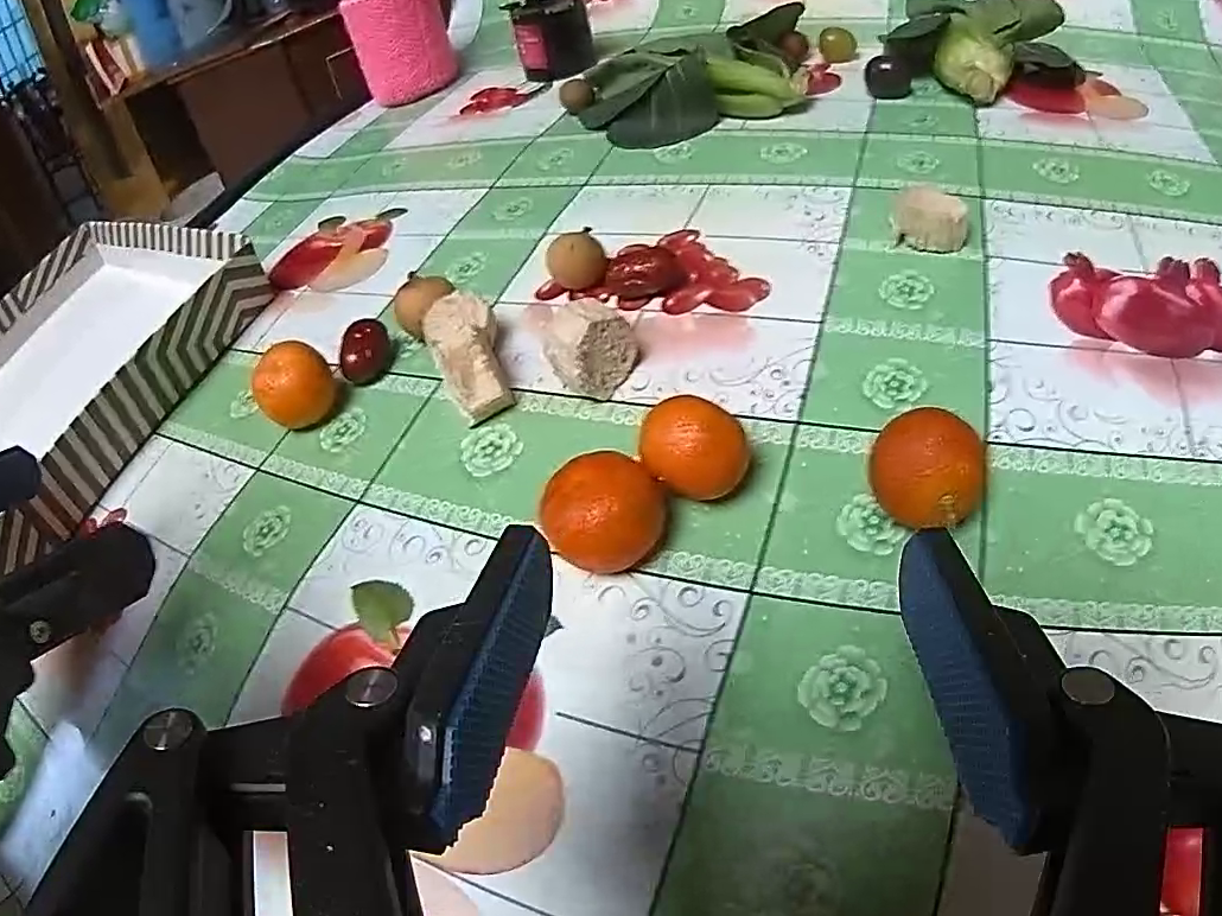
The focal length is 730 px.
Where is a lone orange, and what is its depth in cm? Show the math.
Pixel: (927, 465)
Edge pixels: (867, 472), (987, 464)
Apparent size = √((987 − 867)² + (472 − 464)²) = 120 px
Real size ≈ 3.1 cm
Depth = focal length × real size / apparent size = 730 × 3.1 / 120 = 18.9 cm
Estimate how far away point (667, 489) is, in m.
0.211
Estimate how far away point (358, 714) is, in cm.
6.5
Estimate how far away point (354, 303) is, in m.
0.318
